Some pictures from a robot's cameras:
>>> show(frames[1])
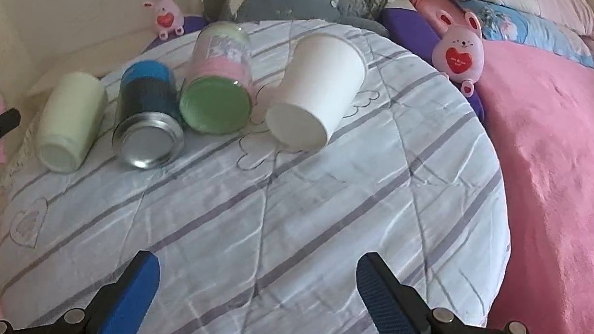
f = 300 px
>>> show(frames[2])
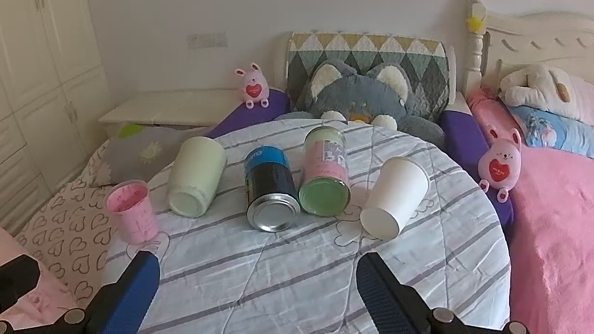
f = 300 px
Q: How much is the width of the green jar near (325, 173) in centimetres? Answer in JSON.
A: {"result_cm": 5.9}
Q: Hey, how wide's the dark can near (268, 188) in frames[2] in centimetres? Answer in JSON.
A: {"result_cm": 6.1}
